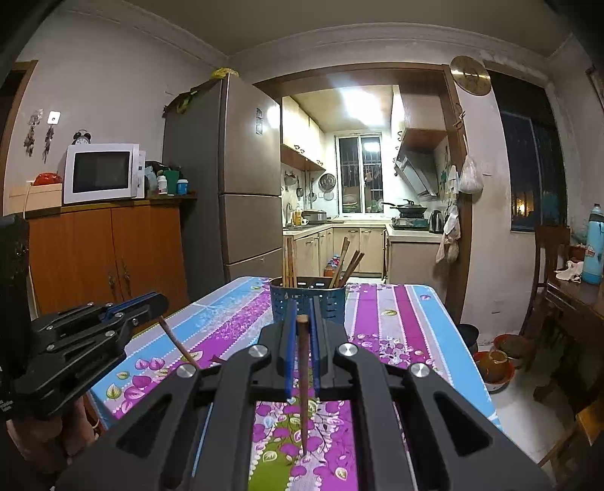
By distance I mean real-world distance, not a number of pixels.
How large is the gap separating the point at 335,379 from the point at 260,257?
1.296 meters

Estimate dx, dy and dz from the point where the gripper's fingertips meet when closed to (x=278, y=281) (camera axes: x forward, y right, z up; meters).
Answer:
(0.356, -0.053, -0.029)

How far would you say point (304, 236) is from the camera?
2.232 metres

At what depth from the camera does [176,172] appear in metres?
1.019

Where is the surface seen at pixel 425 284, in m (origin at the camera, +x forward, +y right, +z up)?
(1.678, 0.990, -0.278)

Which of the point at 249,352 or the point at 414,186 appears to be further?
the point at 414,186

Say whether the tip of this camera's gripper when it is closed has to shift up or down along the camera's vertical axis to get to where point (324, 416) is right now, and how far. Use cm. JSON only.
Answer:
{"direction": "down", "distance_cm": 20.1}

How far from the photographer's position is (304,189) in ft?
12.138

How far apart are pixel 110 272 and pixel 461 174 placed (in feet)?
6.499

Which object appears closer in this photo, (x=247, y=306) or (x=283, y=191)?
(x=247, y=306)

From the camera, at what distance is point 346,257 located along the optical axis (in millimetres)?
3350

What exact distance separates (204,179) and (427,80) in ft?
5.900

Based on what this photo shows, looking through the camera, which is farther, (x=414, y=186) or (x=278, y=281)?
(x=414, y=186)

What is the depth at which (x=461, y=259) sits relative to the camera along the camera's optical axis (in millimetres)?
1345

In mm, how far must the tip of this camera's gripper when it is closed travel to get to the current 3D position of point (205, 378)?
71

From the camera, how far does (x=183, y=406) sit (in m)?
0.049

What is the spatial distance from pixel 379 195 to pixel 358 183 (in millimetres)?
396

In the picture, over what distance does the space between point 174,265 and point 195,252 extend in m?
0.161

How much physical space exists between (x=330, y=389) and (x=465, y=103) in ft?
6.111

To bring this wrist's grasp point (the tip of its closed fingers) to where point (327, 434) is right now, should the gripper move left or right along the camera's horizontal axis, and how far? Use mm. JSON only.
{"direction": "right", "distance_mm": 31}

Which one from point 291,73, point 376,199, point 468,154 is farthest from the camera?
point 376,199

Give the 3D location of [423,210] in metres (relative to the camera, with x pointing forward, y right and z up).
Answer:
(2.152, 1.245, 0.410)

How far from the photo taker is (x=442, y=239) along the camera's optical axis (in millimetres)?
1460

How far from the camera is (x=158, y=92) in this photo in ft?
3.545

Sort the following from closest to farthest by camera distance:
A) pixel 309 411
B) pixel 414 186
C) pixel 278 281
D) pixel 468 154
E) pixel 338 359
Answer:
pixel 338 359 → pixel 309 411 → pixel 278 281 → pixel 468 154 → pixel 414 186

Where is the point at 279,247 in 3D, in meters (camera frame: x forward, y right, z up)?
(1.529, -0.159, 0.020)

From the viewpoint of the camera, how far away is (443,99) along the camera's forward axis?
4.142ft
